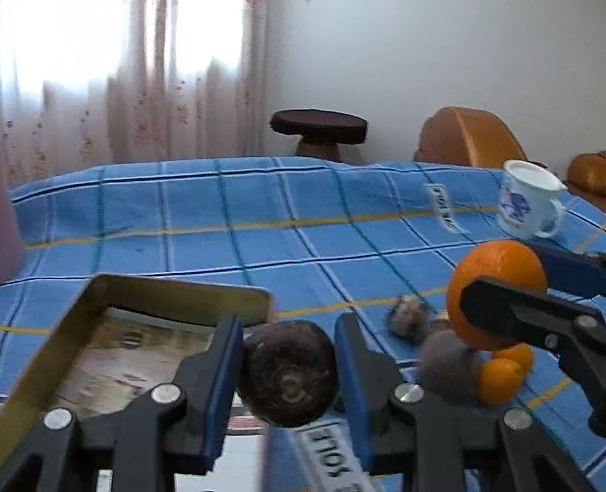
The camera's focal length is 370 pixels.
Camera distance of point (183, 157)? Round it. 171 cm
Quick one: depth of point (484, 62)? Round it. 209 cm
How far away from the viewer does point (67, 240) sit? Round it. 37 cm
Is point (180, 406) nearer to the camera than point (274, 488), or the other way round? point (180, 406)
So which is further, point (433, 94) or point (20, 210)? point (433, 94)
